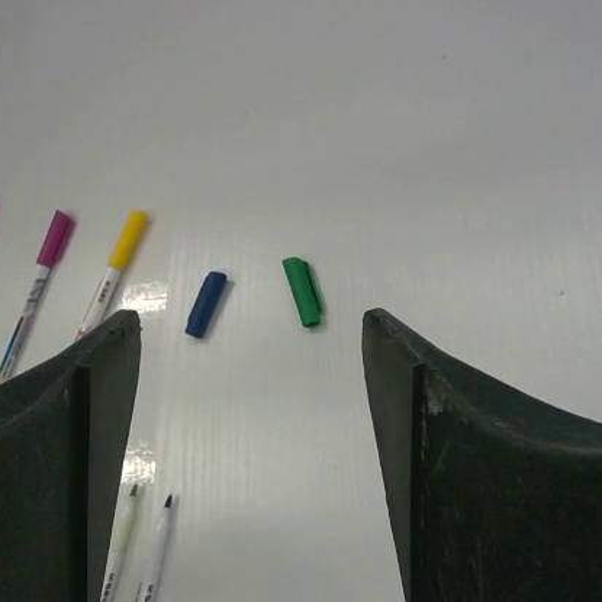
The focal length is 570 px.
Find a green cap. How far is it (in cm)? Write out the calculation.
Position in the image: (298, 271)
Opposite edges: (294, 257), (315, 325)
Size in pixels = sqrt((315 - 294)^2 + (325 - 257)^2) = 71 px
True size ≈ 4.2 cm
Depth = focal length * true size / size in pixels = 570 * 4.2 / 71 = 33.7 cm
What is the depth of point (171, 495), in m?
0.318
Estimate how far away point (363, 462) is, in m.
0.292
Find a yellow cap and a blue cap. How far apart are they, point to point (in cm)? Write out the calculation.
Yellow cap: at (137, 221), depth ≈ 38.5 cm
Blue cap: at (211, 290), depth ≈ 34.6 cm
Difference across the image ≈ 6.9 cm
Depth difference = 38.5 - 34.6 = 3.9 cm
Distance = sqrt(difference across the image^2 + depth difference^2) = sqrt(6.9^2 + 3.9^2) = 7.9 cm
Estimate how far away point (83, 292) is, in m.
0.388
